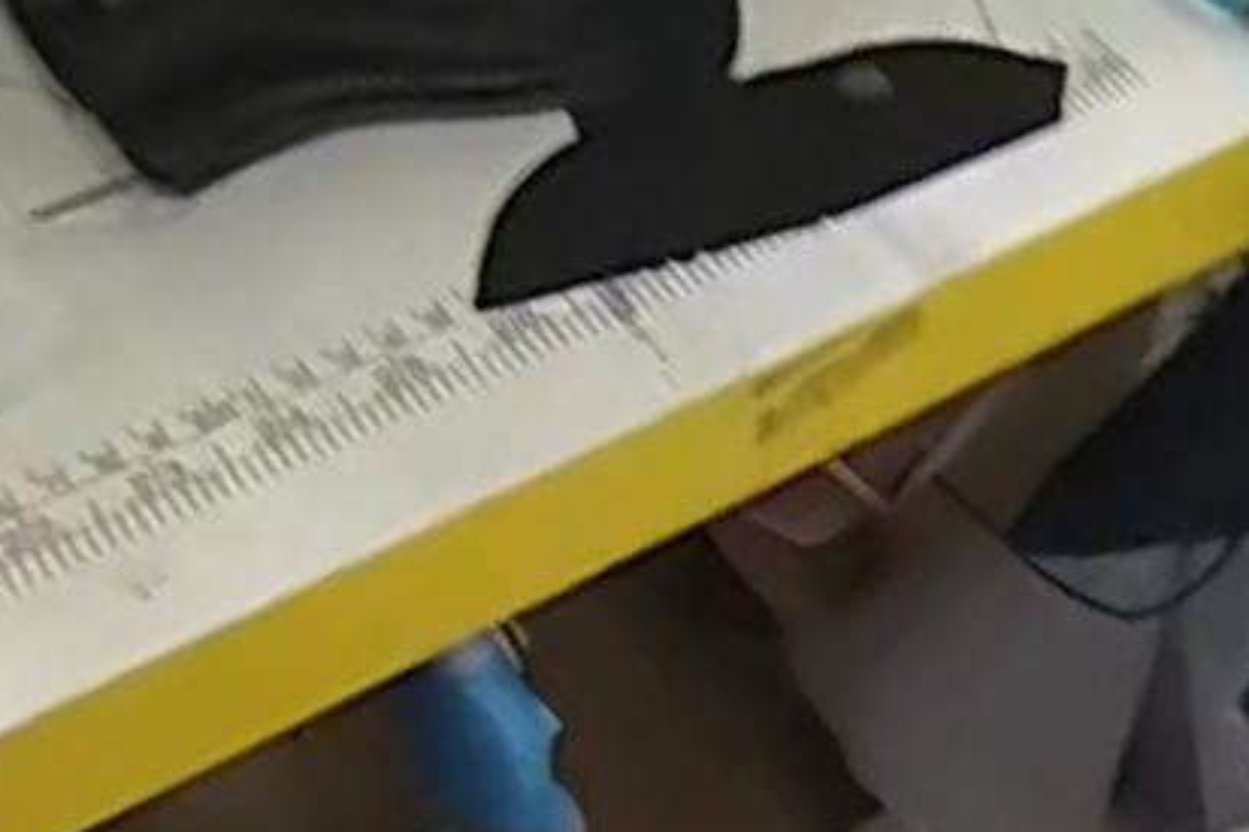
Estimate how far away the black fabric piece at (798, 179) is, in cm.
47.5
